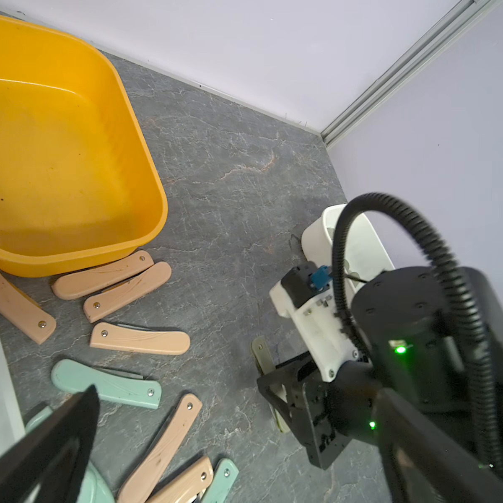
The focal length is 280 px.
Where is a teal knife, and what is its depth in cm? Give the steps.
Location: (129, 390)
Edge pixels: (51, 372), (160, 396)
Size in pixels = √((160 − 51)² + (396 − 372)²) = 112 px
True size ≈ 9.7 cm
Depth = focal length × true size / size in pixels = 280 × 9.7 / 112 = 24.2 cm
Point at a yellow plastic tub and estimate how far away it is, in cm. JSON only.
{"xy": [57, 193], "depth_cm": 30.1}
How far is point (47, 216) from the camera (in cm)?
28.7
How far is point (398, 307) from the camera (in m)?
0.15
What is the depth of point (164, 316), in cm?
31.5
